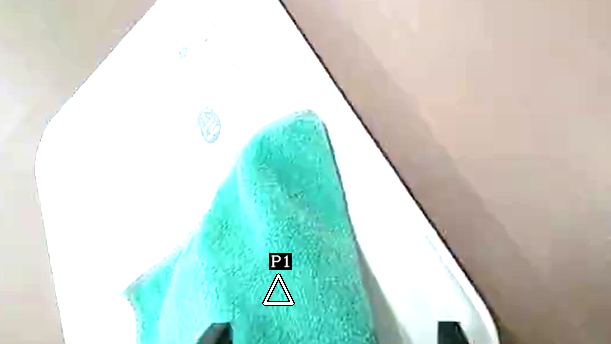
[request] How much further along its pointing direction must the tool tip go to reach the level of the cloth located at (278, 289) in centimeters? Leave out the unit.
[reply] 2.0
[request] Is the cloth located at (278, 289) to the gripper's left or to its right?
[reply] left
